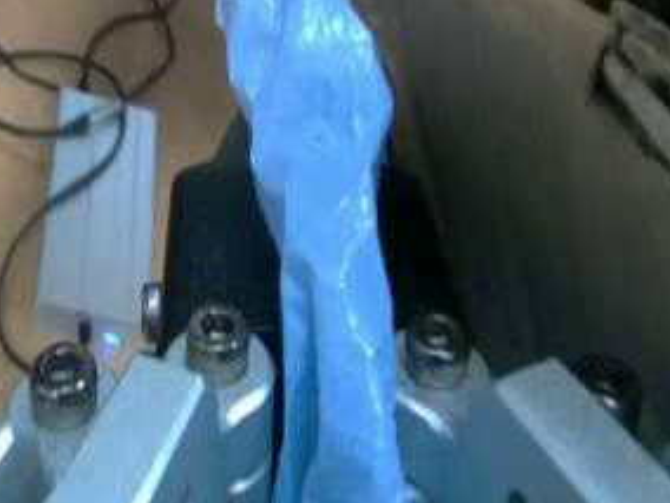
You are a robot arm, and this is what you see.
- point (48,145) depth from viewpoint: 0.957 m
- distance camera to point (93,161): 0.931 m
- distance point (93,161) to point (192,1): 0.353 m
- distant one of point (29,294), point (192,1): point (192,1)
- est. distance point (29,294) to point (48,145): 0.172 m
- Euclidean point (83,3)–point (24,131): 0.216 m
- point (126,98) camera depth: 1.053 m
